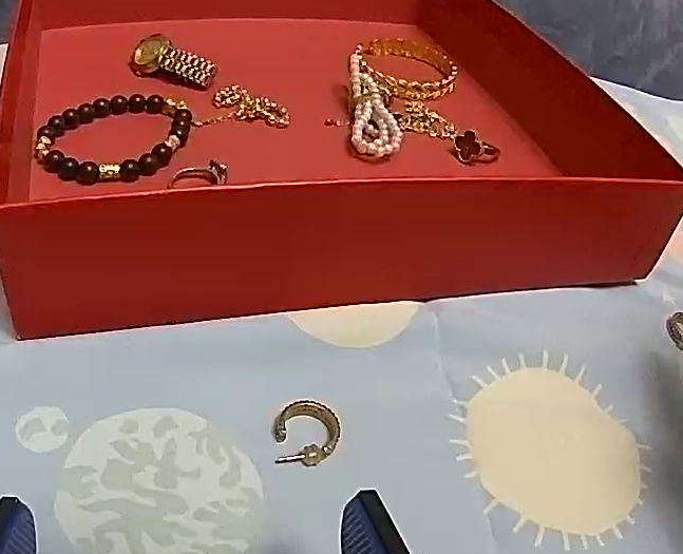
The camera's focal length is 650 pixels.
Looking at point [63, 363] and point [423, 144], what sits nearer the lens is point [63, 363].
Behind point [112, 443], at a greater camera distance, sits point [533, 382], by 5.1 centimeters.
From the lens, point [499, 311] is about 22.3 centimeters away.
The distance from the camera to point [527, 271] comes out to 22.5 centimeters.
The depth of point [510, 266] is 21.9 centimeters.
